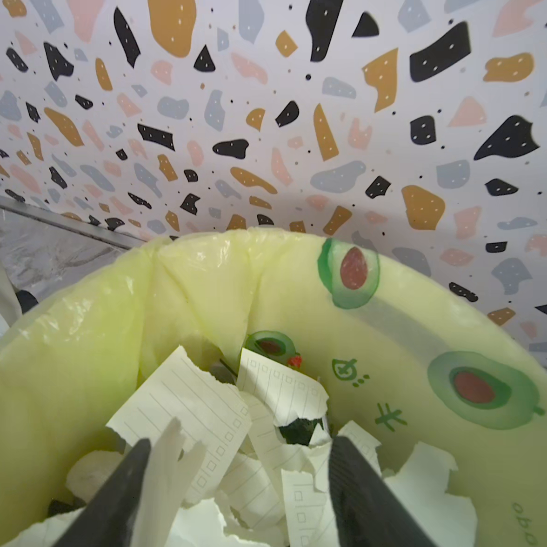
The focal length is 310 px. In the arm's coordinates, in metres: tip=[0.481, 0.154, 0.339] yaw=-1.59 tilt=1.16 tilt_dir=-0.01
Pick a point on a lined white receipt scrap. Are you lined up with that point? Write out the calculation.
Lined white receipt scrap: pixel (292, 393)
Going straight down, the gripper lands at: (247, 500)
Error right in the image ~ 0.032 m
Error up in the image ~ 0.062 m
Image right, in the arm's axes = (cos(yaw), sin(yaw)) = (cos(-1.59), sin(-1.59)) = (-0.019, -1.000)
Image up, in the arm's axes = (-sin(yaw), cos(yaw)) = (1.000, -0.019)
Move = error right * image right + error up * image up = 0.032 * (-0.019, -1.000) + 0.062 * (1.000, -0.019) = (0.061, -0.033) m
Target = tip + move = (0.481, 0.154) + (0.061, -0.033) = (0.542, 0.121) m
Length of the move = sqrt(0.061**2 + (-0.033)**2) = 0.069 m
Lined up (within 0.02 m)? 0.069 >= 0.02, so no
